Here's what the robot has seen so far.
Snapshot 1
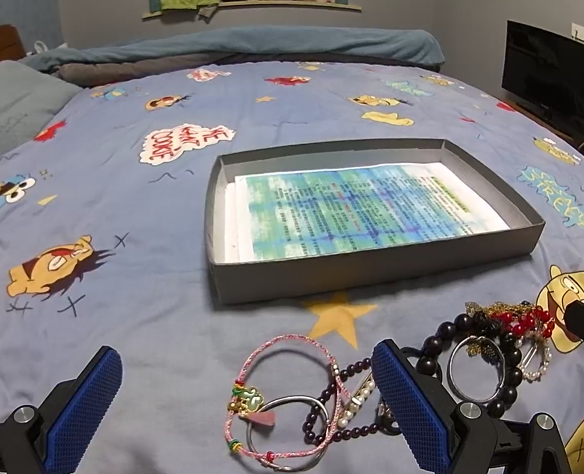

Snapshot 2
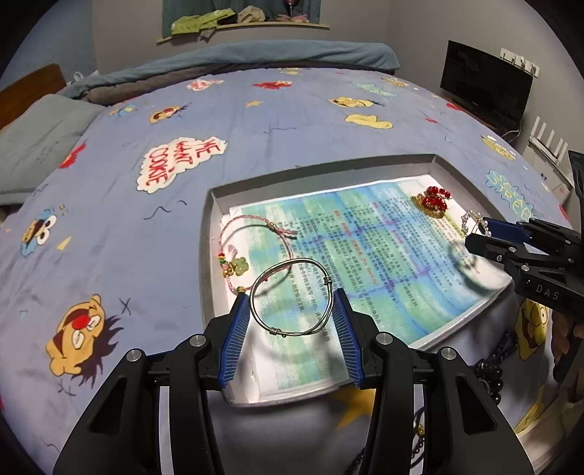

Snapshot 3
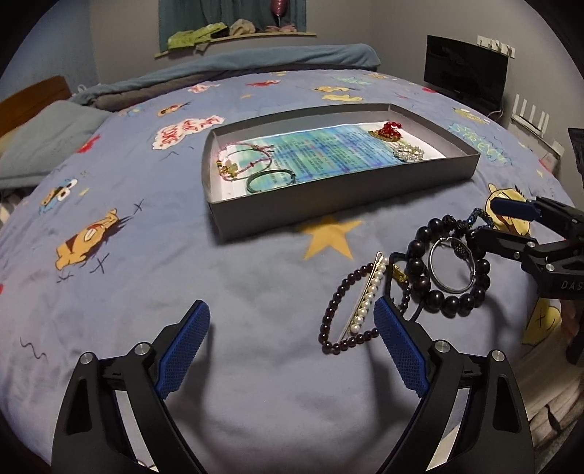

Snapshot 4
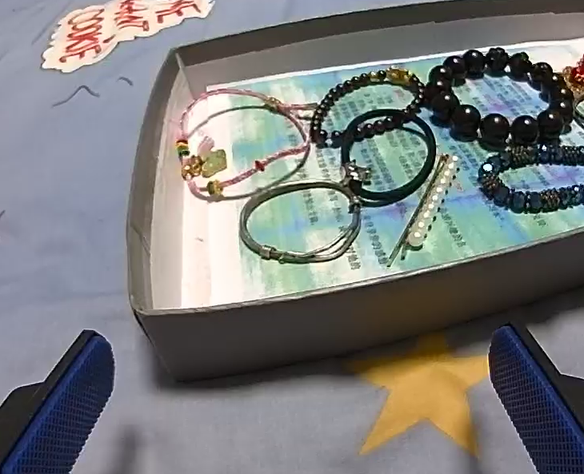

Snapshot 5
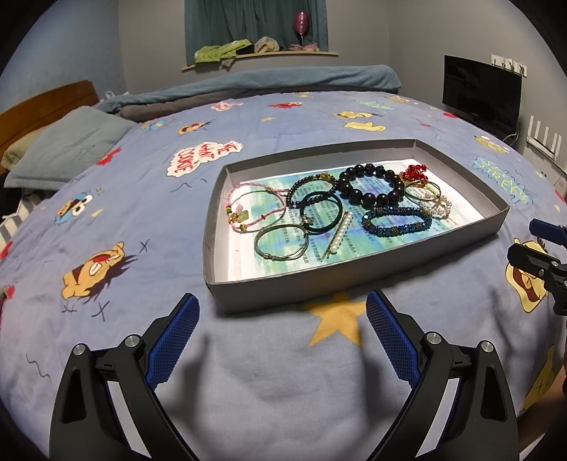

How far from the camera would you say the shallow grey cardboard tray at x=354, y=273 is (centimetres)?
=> 13.3 cm
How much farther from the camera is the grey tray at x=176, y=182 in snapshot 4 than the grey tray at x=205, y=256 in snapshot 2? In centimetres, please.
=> 5.2 cm
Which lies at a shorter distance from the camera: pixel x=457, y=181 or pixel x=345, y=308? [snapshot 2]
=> pixel x=345, y=308
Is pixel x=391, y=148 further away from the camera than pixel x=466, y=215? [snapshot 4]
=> yes
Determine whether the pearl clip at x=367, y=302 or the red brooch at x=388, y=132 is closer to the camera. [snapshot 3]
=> the pearl clip
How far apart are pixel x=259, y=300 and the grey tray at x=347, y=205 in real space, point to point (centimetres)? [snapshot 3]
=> 9.9 cm
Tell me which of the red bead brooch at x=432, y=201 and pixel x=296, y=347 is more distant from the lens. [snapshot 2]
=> the red bead brooch at x=432, y=201
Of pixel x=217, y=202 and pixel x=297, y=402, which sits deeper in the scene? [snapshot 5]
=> pixel x=217, y=202
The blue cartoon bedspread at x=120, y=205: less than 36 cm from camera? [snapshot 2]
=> yes
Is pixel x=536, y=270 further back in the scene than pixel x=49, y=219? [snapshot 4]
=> no
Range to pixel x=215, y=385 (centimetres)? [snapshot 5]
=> 10.7 cm
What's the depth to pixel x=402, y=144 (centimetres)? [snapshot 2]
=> 32.8 cm
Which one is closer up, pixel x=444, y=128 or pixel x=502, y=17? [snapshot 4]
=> pixel x=444, y=128
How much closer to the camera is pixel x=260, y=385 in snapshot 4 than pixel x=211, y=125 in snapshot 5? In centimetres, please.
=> 42.5 cm
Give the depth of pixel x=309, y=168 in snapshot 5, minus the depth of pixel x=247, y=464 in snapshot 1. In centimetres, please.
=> 14.7 cm
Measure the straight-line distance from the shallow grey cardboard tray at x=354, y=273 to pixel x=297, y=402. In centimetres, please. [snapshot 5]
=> 8.9 cm
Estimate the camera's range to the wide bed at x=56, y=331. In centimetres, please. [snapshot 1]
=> 17.1 cm
